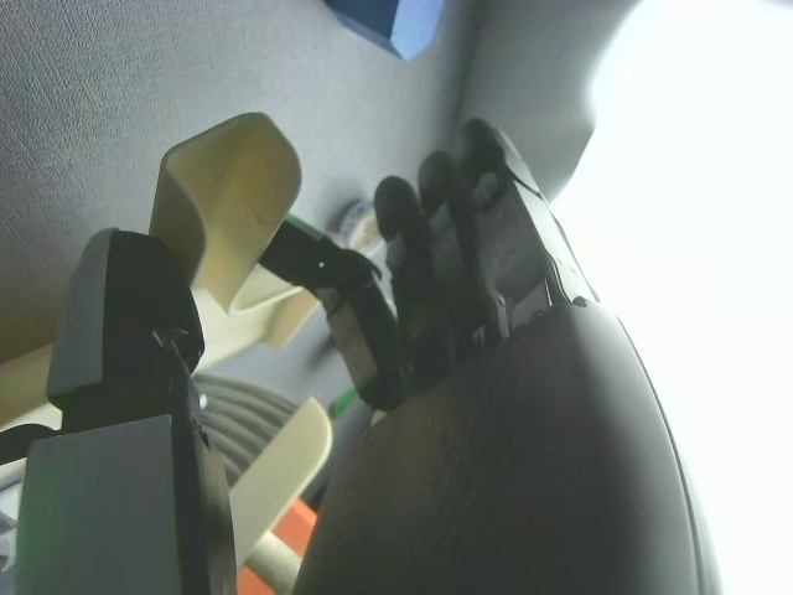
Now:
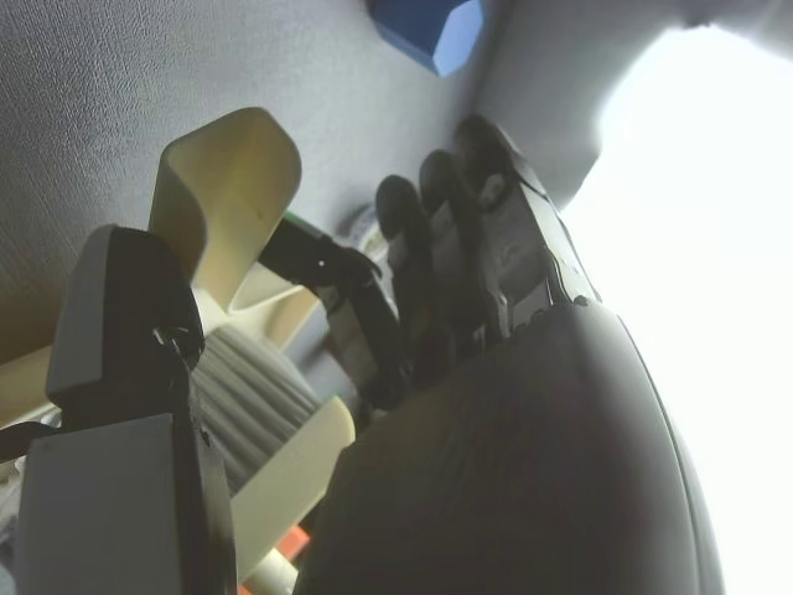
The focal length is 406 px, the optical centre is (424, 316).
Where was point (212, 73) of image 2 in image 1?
[159, 77]
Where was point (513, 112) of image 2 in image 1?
[501, 92]
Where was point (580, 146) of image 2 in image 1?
[572, 123]
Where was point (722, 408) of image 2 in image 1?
[746, 391]
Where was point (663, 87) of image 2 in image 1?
[652, 51]
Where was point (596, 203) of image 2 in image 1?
[594, 182]
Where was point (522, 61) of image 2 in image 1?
[505, 38]
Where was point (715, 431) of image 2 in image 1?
[740, 416]
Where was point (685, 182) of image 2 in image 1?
[686, 152]
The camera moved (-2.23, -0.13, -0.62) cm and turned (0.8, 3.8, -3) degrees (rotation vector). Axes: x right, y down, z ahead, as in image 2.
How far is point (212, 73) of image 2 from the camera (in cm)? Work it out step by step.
Match in image 1: (159, 77)
Lens distortion: small
With the camera's turn undone = (159, 77) rotated by (-0.8, -3.8, 3) degrees = (135, 59)
Parallax in x = 135 − 212 = -77 px
Pixels from centre = 135 − 424 = -289 px
Depth = (focal length × move right − pixels from centre × move ahead) ÷ parallax = (406 × (-2.23) − (-289) × (-0.62)) ÷ (-77) = (-905.38 − 179.18) ÷ (-77) = -1084.56 ÷ (-77) = 14.1 cm
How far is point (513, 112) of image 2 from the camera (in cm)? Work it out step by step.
Match in image 1: (501, 92)
Lens distortion: small
With the camera's turn undone = (501, 92) rotated by (-0.8, -3.8, 3) degrees = (484, 105)
Parallax in x = 484 − 513 = -29 px
Pixels from centre = 484 − 424 = 60 px
Depth = (focal length × move right − pixels from centre × move ahead) ÷ parallax = (406 × (-2.23) − 60 × (-0.62)) ÷ (-29) = (-905.38 − (-37.2)) ÷ (-29) = -868.18 ÷ (-29) = 29.9 cm
